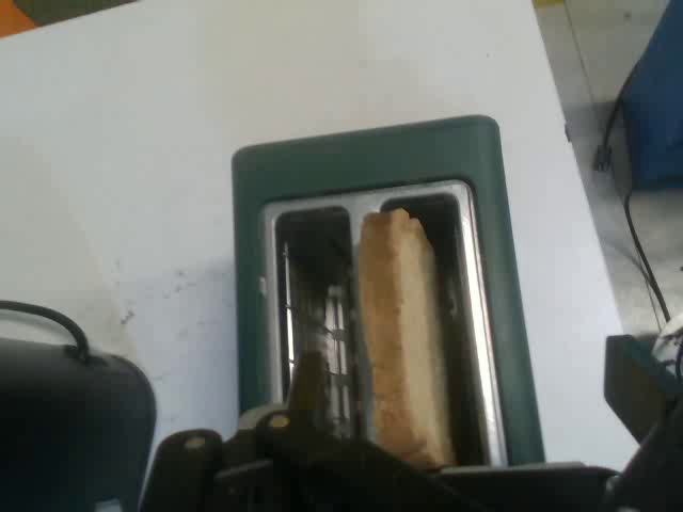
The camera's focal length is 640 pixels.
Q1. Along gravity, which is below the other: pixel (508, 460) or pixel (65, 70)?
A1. It's pixel (65, 70).

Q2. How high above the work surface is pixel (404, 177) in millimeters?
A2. Its height is 158 mm.

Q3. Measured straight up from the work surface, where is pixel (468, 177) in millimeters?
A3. Its height is 159 mm.

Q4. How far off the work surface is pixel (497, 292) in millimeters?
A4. Its height is 158 mm.

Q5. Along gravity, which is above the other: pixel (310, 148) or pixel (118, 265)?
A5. Pixel (310, 148) is higher.

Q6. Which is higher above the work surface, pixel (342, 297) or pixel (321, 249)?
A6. Pixel (321, 249) is higher.

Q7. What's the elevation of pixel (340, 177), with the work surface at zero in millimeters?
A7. It's 158 mm up.

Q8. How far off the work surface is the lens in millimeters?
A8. The camera is at 432 mm.

